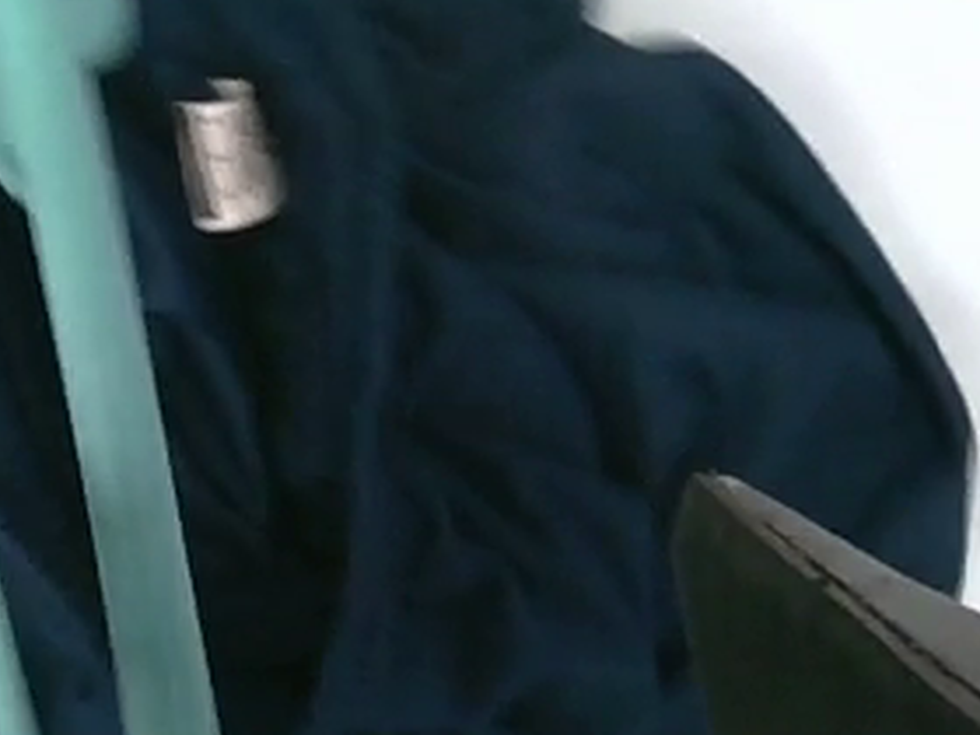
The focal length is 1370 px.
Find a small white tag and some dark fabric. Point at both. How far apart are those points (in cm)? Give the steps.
Small white tag: at (232, 180), depth ~ 32.7 cm
Dark fabric: at (558, 278), depth ~ 34.2 cm
Difference across the image ~ 8.3 cm
Depth difference = 34.2 - 32.7 = 1.5 cm
Total distance = sqrt(difference across the image**2 + depth difference**2) = sqrt(8.3**2 + 1.5**2) = 8.4 cm
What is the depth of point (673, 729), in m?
0.35
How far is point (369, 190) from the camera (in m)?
0.32
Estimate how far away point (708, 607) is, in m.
0.14
